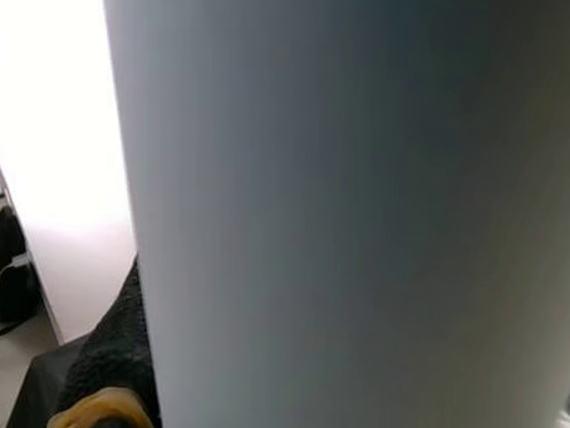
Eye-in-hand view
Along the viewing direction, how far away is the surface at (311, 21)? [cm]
Around 4.6 cm.

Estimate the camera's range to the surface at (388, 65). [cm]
Around 4.7 cm.

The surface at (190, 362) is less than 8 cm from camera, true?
Yes.

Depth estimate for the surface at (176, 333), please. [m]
Around 0.062 m.

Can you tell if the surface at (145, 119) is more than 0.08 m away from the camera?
No.

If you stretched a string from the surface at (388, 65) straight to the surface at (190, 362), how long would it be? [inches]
Around 1.6 in.

